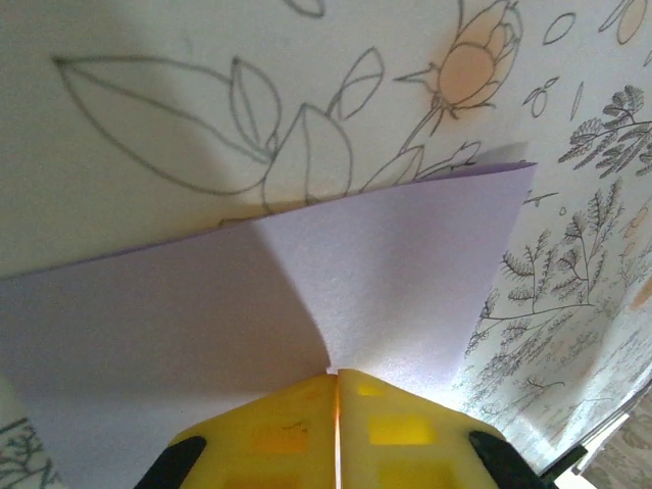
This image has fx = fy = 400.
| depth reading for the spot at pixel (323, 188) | 6.2cm |
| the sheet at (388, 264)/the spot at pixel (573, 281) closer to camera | the sheet at (388, 264) |
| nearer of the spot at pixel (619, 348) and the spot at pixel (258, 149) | the spot at pixel (258, 149) |
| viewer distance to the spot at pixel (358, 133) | 6.1cm |
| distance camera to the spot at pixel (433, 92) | 6.4cm |
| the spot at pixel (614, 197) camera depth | 13.0cm |
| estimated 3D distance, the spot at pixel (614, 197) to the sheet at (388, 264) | 9.9cm |
